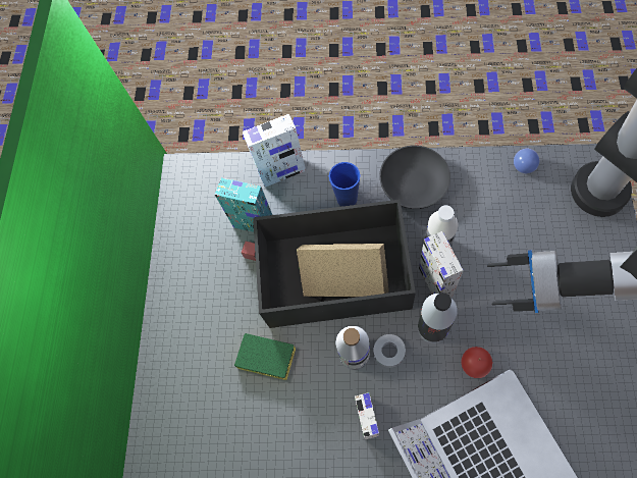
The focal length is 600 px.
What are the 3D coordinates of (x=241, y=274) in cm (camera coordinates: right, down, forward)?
(-16.6, 7.7, 130.9)

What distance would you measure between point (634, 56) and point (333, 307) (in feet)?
6.930

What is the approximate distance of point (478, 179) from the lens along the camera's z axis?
1.340 meters

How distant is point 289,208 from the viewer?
53.42 inches

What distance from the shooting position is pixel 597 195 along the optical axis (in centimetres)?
125.1

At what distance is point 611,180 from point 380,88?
4.922 feet

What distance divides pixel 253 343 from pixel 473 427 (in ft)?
1.515

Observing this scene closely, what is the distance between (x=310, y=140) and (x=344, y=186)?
118.2cm

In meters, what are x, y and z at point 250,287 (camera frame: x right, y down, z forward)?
(-0.145, 0.104, 1.295)

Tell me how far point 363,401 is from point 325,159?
0.568 meters

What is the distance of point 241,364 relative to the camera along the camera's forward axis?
1.205m

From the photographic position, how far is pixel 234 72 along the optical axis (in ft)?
8.665

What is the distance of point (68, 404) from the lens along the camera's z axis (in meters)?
0.984

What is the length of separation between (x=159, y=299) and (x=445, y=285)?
0.606m

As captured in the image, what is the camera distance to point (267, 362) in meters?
1.201

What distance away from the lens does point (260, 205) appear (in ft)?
4.000

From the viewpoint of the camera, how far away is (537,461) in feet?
3.608

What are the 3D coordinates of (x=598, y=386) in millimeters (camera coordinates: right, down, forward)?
(557, 295, 1148)
